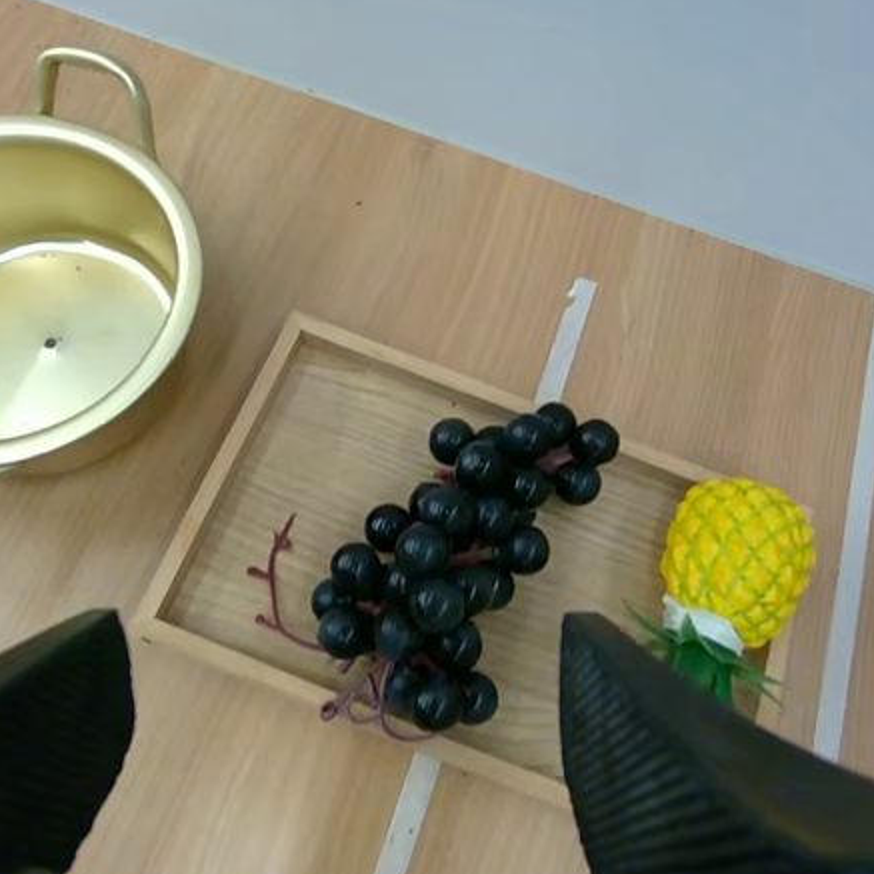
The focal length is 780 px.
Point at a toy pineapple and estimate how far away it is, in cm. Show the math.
Pixel: (741, 539)
Edges: (662, 558), (793, 612)
Span in the image = √((793 − 662)² + (612 − 558)²) = 142 px
Physical span ≈ 5.4 cm
Distance from the camera = focal length × physical span ÷ span in the image = 780 × 5.4 ÷ 142 = 29.7 cm
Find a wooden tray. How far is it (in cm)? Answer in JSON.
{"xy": [329, 439], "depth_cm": 36.4}
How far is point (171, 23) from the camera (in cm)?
43.9
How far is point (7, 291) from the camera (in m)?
0.381
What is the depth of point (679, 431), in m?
0.391
